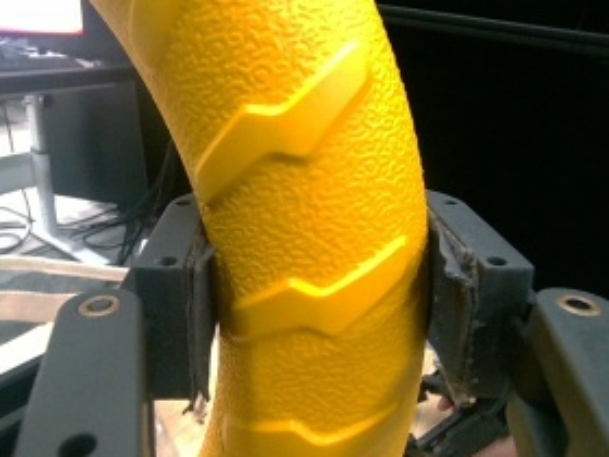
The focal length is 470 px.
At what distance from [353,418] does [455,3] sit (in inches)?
49.31

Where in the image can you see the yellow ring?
(312, 212)

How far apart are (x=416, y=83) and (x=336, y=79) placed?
1245mm

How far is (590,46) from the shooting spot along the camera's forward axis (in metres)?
1.009

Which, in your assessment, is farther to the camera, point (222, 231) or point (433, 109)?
point (433, 109)

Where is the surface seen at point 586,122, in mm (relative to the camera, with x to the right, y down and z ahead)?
(629, -236, 1083)

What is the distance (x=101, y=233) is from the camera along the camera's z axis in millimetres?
2153

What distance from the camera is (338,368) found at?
88 mm

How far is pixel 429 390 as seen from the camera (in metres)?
0.519

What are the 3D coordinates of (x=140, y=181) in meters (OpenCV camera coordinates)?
(-0.718, -0.204, 2.033)

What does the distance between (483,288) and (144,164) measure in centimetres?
204.7

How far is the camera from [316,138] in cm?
7.7

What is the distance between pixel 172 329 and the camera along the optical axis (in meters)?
0.080

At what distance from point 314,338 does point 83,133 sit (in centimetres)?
222.0

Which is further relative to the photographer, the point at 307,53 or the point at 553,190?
the point at 553,190

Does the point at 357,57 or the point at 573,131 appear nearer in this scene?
the point at 357,57

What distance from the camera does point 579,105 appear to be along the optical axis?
107.7cm

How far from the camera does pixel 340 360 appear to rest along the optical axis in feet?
0.288
